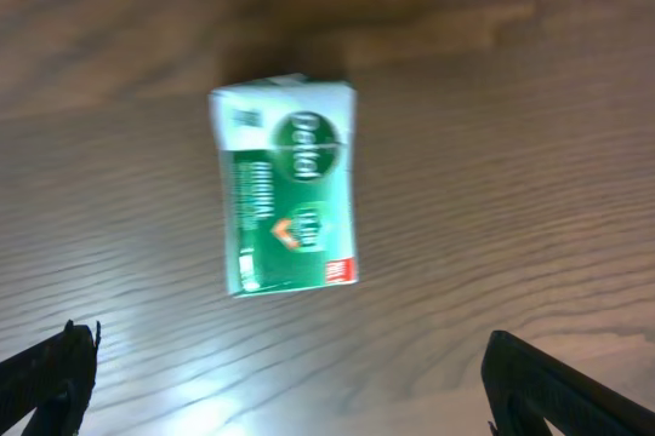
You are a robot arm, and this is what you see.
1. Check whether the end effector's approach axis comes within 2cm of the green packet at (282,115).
nope
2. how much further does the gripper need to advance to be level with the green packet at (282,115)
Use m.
0.084m
